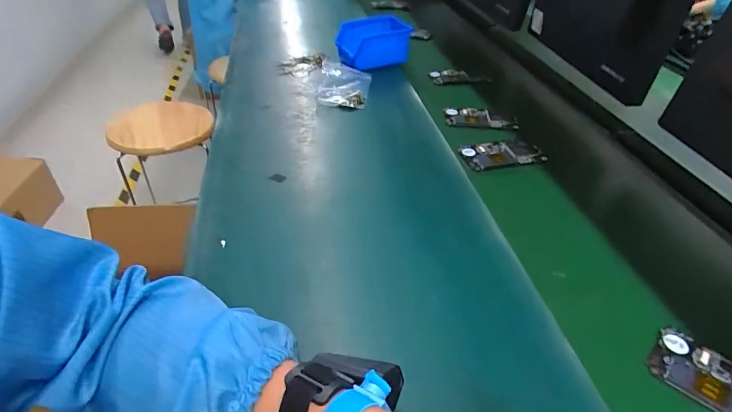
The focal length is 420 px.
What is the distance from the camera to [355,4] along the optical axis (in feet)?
4.085

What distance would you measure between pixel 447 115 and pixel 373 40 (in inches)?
9.27

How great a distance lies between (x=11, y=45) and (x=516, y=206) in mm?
1814

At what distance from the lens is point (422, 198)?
19.94 inches

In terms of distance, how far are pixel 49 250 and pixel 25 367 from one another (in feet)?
0.252

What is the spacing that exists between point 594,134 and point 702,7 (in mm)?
220

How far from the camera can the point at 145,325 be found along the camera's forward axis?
0.310 meters

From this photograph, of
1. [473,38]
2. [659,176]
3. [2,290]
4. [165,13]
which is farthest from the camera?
[165,13]

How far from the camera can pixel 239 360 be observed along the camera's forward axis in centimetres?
27.5

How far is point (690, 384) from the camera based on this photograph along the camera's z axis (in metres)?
0.360

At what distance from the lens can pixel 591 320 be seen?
1.544 feet

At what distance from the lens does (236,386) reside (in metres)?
0.271

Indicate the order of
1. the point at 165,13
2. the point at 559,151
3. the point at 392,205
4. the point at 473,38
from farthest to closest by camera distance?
the point at 165,13, the point at 473,38, the point at 559,151, the point at 392,205

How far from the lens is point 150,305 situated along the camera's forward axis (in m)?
0.324

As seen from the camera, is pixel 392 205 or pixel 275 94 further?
pixel 275 94

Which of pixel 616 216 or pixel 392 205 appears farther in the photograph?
pixel 616 216

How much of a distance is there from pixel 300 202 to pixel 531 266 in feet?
0.957

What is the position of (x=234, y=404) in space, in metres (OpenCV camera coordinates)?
(-0.086, 0.129, 0.273)

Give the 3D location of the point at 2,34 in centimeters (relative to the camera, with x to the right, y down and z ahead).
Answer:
(-126.7, -59.9, 145.6)

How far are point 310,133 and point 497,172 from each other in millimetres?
290

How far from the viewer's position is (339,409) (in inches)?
10.01

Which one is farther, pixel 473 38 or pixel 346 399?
pixel 473 38

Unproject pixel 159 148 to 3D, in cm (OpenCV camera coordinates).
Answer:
(-56.2, -15.8, 113.7)
